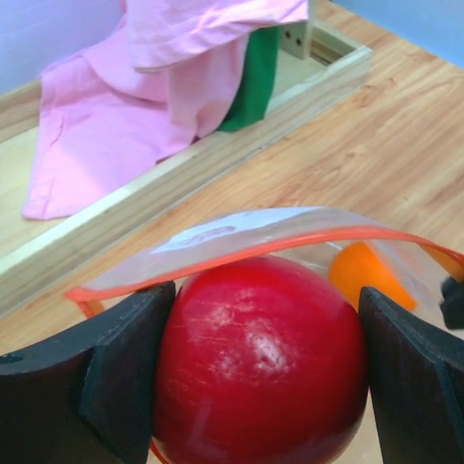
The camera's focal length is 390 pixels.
Are my fingertips within 7 centimetres of the red apple at (262,383)?
(1) Yes
(2) No
1
